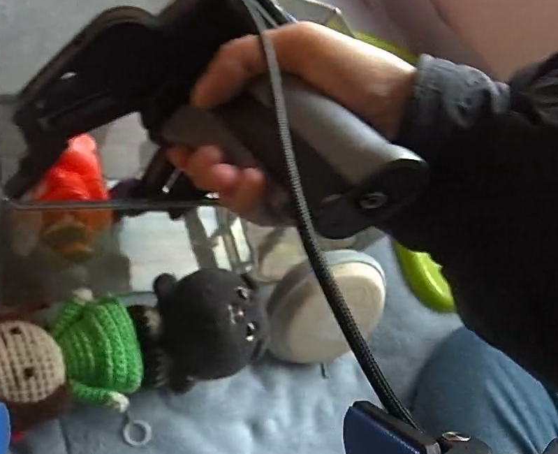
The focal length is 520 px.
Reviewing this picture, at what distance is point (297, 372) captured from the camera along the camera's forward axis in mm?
397

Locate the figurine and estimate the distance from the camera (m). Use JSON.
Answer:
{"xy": [75, 176], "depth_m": 0.275}

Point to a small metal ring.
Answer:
[137,431]

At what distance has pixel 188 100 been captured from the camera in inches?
9.83

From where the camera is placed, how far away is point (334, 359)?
40.0cm

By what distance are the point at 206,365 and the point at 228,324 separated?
0.029 m

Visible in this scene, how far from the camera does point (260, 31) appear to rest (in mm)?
213

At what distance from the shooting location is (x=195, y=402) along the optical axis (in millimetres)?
339

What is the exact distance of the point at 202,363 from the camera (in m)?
0.291

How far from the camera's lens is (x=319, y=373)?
40.8cm

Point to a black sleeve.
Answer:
(557, 207)

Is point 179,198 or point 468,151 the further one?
point 179,198

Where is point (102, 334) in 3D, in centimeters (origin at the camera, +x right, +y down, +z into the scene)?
(-9.7, 5.9, 27.4)

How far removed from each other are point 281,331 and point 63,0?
11.15 inches

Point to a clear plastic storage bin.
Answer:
[62,25]

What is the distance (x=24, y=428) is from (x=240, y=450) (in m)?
0.156

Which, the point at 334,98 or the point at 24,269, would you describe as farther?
the point at 24,269

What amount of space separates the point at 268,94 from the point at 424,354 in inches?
12.93

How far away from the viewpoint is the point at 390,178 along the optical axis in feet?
0.618

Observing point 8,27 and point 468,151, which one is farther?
point 8,27

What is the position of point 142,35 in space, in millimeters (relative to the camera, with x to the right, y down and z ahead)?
(-61, -91, 228)
